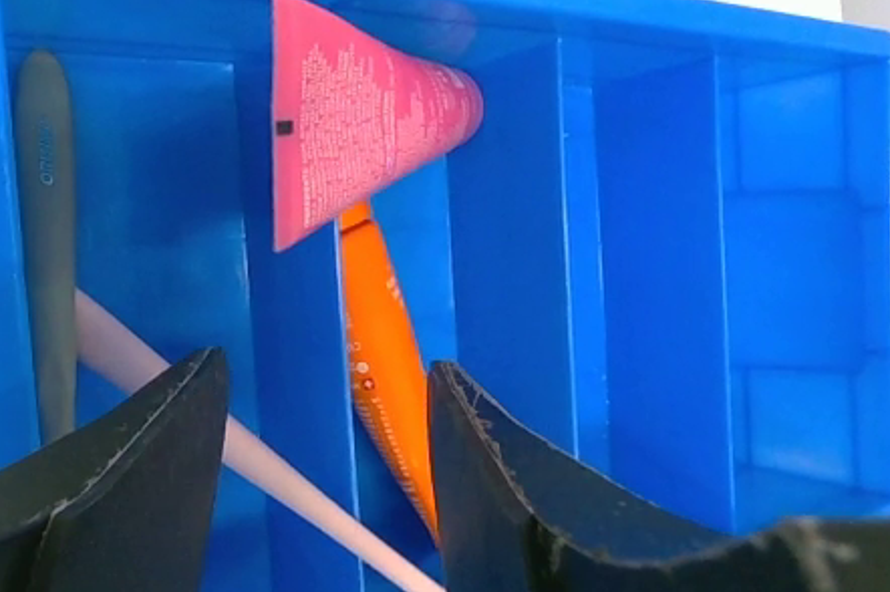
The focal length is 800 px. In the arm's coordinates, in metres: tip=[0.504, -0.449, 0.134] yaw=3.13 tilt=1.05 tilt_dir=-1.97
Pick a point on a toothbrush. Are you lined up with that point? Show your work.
Toothbrush: at (109, 349)
Where the gripper would land, going straight down: (140, 352)
Gap right in the image ≈ -0.018 m
Gap up in the image ≈ 0.003 m
Image right, in the arm's axes = (cos(yaw), sin(yaw)) = (cos(3.13), sin(3.13)) = (-1.000, 0.012)
Image up, in the arm's axes = (-sin(yaw), cos(yaw)) = (-0.012, -1.000)
Move = gap right × image right + gap up × image up = -0.018 × (-1.000, 0.012) + 0.003 × (-0.012, -1.000) = (0.018, -0.003) m
New position = tip + move = (0.504, -0.449) + (0.018, -0.003) = (0.522, -0.452) m
Length of the move = √(0.018² + (-0.003)²) = 0.018 m
Lined up (within 0.02 m)? 0.018 < 0.02, so yes
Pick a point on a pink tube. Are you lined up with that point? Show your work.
Pink tube: at (361, 113)
Where the gripper would land, going straight down: (140, 352)
Gap right in the image ≈ 0.015 m
Gap up in the image ≈ 0.054 m
Image right, in the arm's axes = (cos(yaw), sin(yaw)) = (cos(3.13), sin(3.13)) = (-1.000, 0.012)
Image up, in the arm's axes = (-sin(yaw), cos(yaw)) = (-0.012, -1.000)
Move = gap right × image right + gap up × image up = 0.015 × (-1.000, 0.012) + 0.054 × (-0.012, -1.000) = (-0.016, -0.054) m
New position = tip + move = (0.504, -0.449) + (-0.016, -0.054) = (0.488, -0.503) m
Length of the move = √((-0.016)² + (-0.054)²) = 0.056 m
Lined up (within 0.02 m)? 0.056 ≥ 0.02, so no
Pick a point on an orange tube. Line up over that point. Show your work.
Orange tube: at (387, 379)
Where the gripper would land, going straight down: (140, 352)
Gap right in the image ≈ 0.067 m
Gap up in the image ≈ -0.008 m
Image right, in the arm's axes = (cos(yaw), sin(yaw)) = (cos(3.13), sin(3.13)) = (-1.000, 0.012)
Image up, in the arm's axes = (-sin(yaw), cos(yaw)) = (-0.012, -1.000)
Move = gap right × image right + gap up × image up = 0.067 × (-1.000, 0.012) + (-0.008) × (-0.012, -1.000) = (-0.067, 0.009) m
New position = tip + move = (0.504, -0.449) + (-0.067, 0.009) = (0.437, -0.440) m
Length of the move = √((-0.067)² + 0.009²) = 0.068 m
Lined up before moving (within 0.02 m)? 0.068 ≥ 0.02, so no
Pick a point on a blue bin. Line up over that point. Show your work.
Blue bin: at (657, 254)
Where the gripper would land, going straight down: (140, 352)
Gap right in the image ≈ 0.196 m
Gap up in the image ≈ 0.037 m
Image right, in the arm's axes = (cos(yaw), sin(yaw)) = (cos(3.13), sin(3.13)) = (-1.000, 0.012)
Image up, in the arm's axes = (-sin(yaw), cos(yaw)) = (-0.012, -1.000)
Move = gap right × image right + gap up × image up = 0.196 × (-1.000, 0.012) + 0.037 × (-0.012, -1.000) = (-0.196, -0.035) m
New position = tip + move = (0.504, -0.449) + (-0.196, -0.035) = (0.308, -0.484) m
Length of the move = √((-0.196)² + (-0.035)²) = 0.199 m
Lined up before moving (within 0.02 m)? 0.199 ≥ 0.02, so no
